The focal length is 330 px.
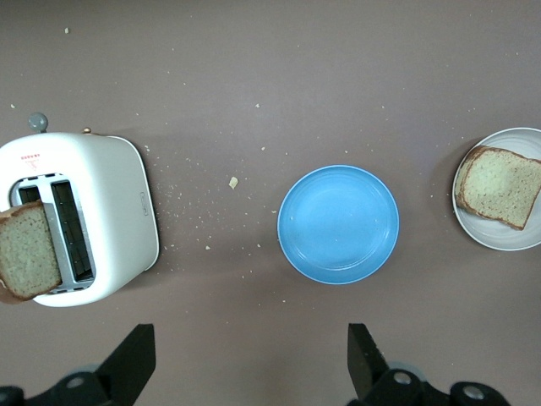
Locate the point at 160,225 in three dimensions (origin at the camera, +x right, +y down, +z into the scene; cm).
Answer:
(-19.5, 3.2, 56.4)

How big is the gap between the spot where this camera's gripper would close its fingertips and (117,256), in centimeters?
32.3

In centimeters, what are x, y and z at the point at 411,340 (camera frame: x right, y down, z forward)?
(24.7, 24.0, 58.3)

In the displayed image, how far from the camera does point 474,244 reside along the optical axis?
0.558 meters

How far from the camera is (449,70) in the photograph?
0.521 m

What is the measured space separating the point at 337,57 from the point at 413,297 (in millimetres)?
426

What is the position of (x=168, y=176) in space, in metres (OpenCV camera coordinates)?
(-0.176, -0.051, 0.552)

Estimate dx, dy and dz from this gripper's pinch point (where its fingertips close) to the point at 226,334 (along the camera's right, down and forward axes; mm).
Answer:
(-74, 168, 424)

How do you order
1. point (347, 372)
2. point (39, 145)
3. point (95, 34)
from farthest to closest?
1. point (347, 372)
2. point (95, 34)
3. point (39, 145)

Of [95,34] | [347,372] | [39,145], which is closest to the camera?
[39,145]

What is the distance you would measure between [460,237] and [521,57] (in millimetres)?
302

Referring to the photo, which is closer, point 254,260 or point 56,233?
point 56,233

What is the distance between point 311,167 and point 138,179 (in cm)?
27.8

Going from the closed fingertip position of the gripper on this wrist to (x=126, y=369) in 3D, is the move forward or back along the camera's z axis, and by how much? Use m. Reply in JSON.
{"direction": "back", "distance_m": 0.043}

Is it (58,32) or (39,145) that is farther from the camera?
(58,32)

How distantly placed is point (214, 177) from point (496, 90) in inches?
18.92

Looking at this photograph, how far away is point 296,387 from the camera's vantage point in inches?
23.62

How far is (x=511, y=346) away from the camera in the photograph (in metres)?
0.580

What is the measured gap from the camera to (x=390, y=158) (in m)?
0.542

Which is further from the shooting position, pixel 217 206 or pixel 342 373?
pixel 342 373

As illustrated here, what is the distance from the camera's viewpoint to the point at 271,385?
600 mm

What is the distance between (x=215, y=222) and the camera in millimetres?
561

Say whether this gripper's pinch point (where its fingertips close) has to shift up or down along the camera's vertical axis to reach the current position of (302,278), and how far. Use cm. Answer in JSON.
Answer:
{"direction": "down", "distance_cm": 6.3}

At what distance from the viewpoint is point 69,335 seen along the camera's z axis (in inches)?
23.41

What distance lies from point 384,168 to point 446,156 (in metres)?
0.105

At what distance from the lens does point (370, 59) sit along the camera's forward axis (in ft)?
1.708

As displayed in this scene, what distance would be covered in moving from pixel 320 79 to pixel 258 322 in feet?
1.404
